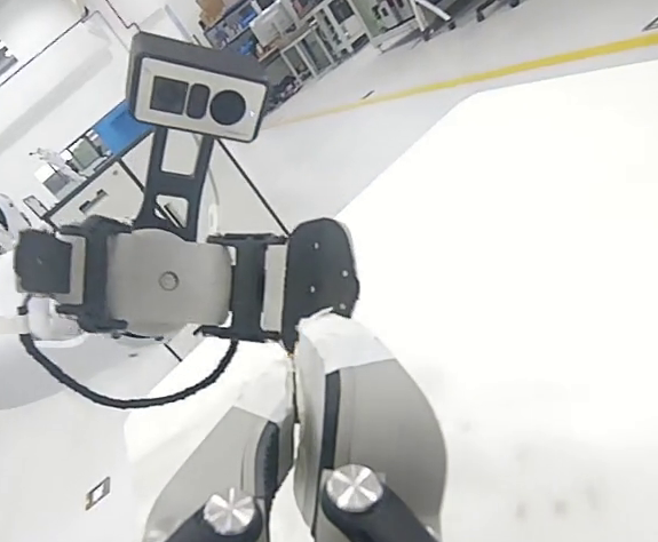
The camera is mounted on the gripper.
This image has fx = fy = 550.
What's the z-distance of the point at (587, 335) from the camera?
12.5 inches
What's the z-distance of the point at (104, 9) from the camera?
242.8 inches
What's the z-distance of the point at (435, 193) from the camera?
23.1 inches
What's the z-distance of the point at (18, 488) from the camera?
108.3 inches
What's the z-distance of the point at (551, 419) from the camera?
11.1 inches
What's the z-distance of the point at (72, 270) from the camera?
9.3 inches
